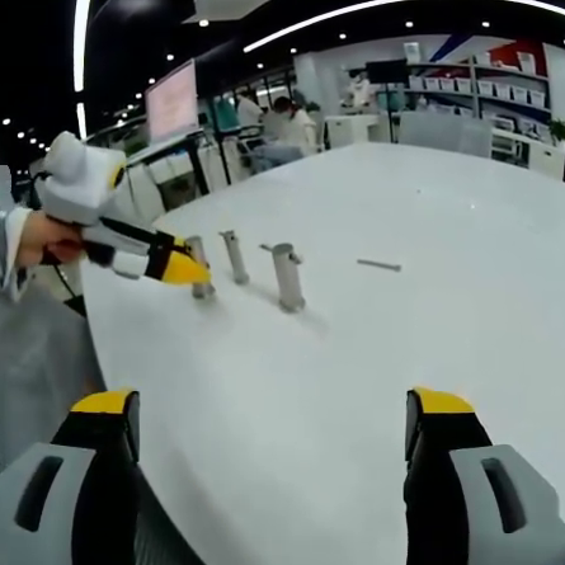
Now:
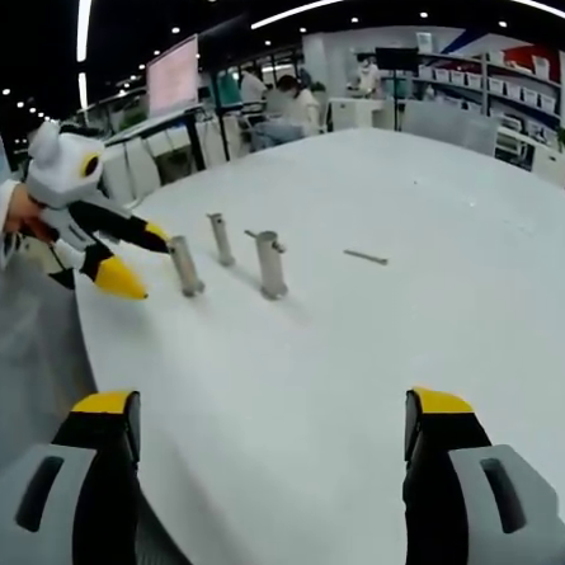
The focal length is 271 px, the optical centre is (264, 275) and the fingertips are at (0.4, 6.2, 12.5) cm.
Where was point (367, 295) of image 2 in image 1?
[383, 301]
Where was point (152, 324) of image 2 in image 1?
[169, 341]
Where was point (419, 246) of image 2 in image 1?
[428, 251]
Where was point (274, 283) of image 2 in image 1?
[292, 296]
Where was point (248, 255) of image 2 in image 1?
[263, 270]
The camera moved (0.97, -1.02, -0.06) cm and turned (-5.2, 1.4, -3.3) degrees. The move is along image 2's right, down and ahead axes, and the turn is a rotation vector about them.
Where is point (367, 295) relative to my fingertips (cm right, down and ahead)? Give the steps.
Same point in image 1: (383, 301)
Lens distortion: too large to triangulate
Estimated depth ≈ 24.7 cm
Right of the camera ≈ 10.0 cm
Down from the camera ≈ 1.9 cm
Offset = (right, down, depth) - fingertips = (10.0, 1.9, 24.7) - (0.4, 6.2, 12.5) = (9.6, -4.3, 12.2) cm
Between the fingers? no
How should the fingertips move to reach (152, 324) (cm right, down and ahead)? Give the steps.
Same point in image 1: (169, 341)
Lens distortion: too large to triangulate
Estimated depth ≈ 25.6 cm
Right of the camera ≈ -11.3 cm
Down from the camera ≈ 5.0 cm
Offset = (right, down, depth) - fingertips = (-11.3, 5.0, 25.6) - (0.4, 6.2, 12.5) = (-11.7, -1.2, 13.1) cm
Between the fingers? no
